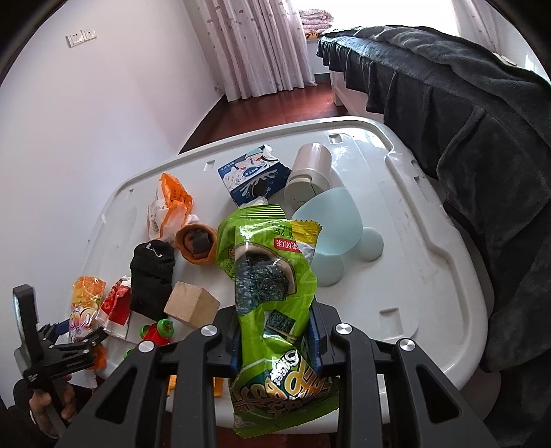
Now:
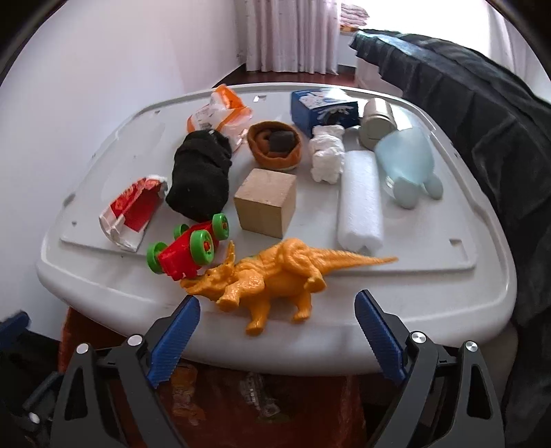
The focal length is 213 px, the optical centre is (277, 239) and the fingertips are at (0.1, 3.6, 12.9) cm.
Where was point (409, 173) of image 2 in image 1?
[328, 246]
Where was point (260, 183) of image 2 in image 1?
[179, 298]
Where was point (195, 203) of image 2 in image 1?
[147, 311]
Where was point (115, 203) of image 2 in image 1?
[103, 305]
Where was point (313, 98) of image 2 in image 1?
[235, 173]
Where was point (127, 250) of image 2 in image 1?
[119, 338]
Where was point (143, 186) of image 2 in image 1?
[117, 293]
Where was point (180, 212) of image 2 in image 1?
[142, 314]
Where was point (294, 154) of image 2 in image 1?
[212, 254]
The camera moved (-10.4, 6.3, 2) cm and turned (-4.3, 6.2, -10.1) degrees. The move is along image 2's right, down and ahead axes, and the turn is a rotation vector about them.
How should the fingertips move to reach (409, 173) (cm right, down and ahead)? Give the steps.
In image 1: (328, 246)
Lens distortion: too large to triangulate
Depth by eye ~ 16.9 cm
Right of the camera ~ 12.7 cm
Down from the camera ~ -6.4 cm
From the fingertips = (right, down, depth) - fingertips = (12.7, -6.4, 16.9) - (0.1, 3.6, 12.9) = (12.6, -10.0, 4.0) cm
Would closing now pinch that exact spot? no
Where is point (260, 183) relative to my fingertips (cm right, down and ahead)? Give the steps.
In image 1: (179, 298)
Lens distortion: too large to triangulate
Depth by eye ~ 14.6 cm
Right of the camera ~ -1.2 cm
Down from the camera ~ -4.0 cm
From the fingertips = (right, down, depth) - fingertips = (-1.2, -4.0, 14.6) - (0.1, 3.6, 12.9) = (-1.3, -7.6, 1.7) cm
Would closing now pinch that exact spot? no
